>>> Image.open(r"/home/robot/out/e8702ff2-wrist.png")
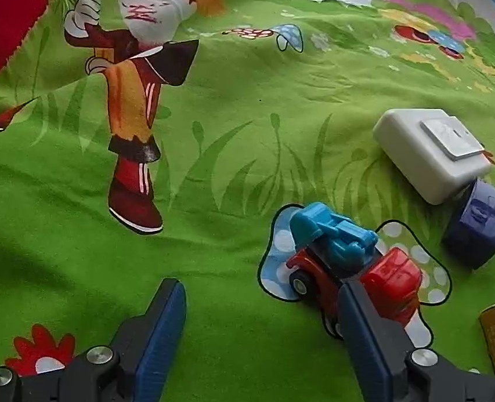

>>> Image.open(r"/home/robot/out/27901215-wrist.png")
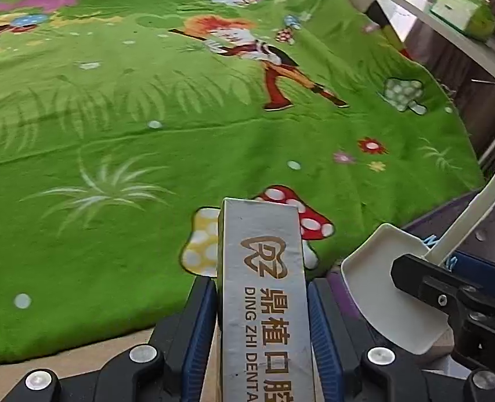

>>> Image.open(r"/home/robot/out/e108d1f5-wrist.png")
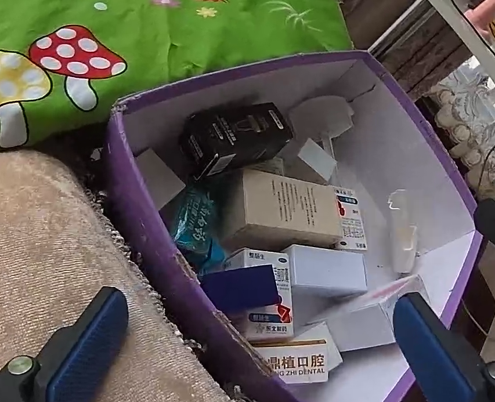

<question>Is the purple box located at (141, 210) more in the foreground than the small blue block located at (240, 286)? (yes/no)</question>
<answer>Yes.</answer>
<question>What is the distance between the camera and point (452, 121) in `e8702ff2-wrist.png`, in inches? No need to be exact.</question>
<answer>I'd say 9in.</answer>
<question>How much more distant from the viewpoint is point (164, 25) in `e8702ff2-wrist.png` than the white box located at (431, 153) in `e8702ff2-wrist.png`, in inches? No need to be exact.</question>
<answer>Point (164, 25) in `e8702ff2-wrist.png` is farther by 2in.</answer>
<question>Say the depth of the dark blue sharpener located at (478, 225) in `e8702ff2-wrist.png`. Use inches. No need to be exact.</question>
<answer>I'd estimate 6in.</answer>
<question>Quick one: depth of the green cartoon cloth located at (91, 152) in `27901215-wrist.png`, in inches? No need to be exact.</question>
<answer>I'd estimate 10in.</answer>
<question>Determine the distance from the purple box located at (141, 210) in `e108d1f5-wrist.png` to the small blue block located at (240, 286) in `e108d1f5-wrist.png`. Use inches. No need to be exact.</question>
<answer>Straight line: 4in.</answer>
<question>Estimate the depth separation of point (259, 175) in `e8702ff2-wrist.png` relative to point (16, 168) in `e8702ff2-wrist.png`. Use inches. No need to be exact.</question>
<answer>Point (259, 175) in `e8702ff2-wrist.png` sits 3in further back.</answer>
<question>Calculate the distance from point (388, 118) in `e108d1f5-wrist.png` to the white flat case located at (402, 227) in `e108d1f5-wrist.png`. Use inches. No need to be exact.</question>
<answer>About 5in, straight-line.</answer>
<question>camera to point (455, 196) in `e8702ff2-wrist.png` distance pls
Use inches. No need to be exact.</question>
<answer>Estimated at 8in.</answer>
